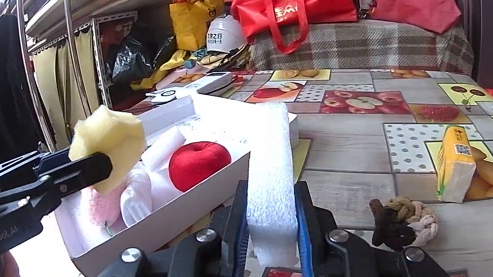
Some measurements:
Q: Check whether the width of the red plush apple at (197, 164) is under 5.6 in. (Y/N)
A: Y
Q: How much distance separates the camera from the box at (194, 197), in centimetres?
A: 21.0
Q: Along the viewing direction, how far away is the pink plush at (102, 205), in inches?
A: 7.3
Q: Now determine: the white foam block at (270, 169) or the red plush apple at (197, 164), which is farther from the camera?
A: red plush apple
